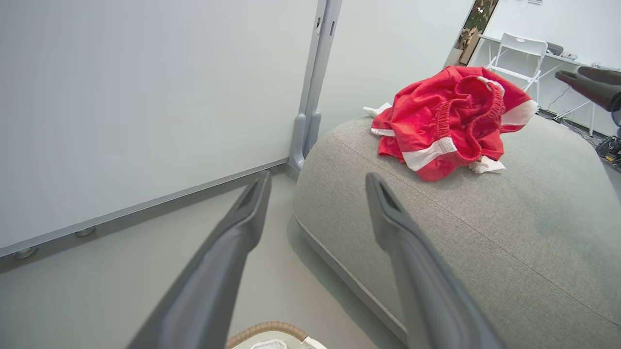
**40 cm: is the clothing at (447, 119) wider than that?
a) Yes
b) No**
b)

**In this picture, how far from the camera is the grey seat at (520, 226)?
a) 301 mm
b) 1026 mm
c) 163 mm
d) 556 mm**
a)

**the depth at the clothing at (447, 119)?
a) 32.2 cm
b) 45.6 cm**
a)

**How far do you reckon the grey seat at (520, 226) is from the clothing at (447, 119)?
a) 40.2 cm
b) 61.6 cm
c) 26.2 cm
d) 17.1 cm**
d)

